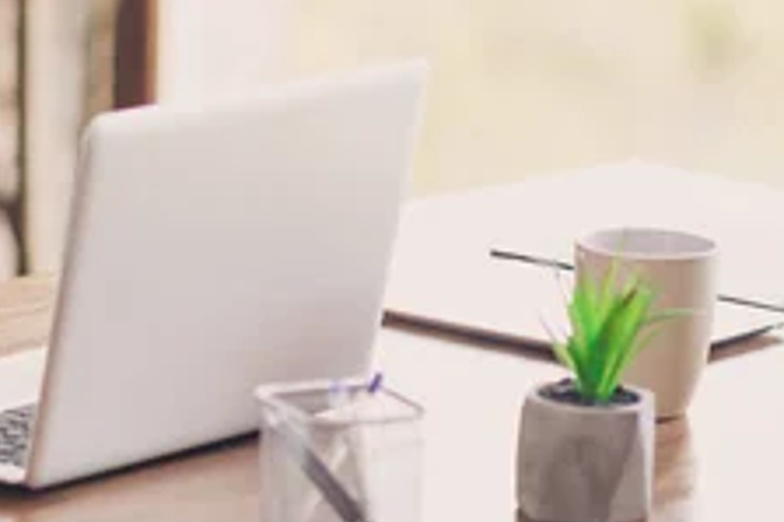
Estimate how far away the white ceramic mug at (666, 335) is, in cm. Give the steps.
Opposite edges: (660, 228), (660, 420)
Real size ≈ 11.0 cm
Apparent size = 420 - 228 = 192 px
Focal length ≈ 4280 px
Depth = focal length × real size / apparent size = 4280 × 11.0 / 192 = 245.2 cm
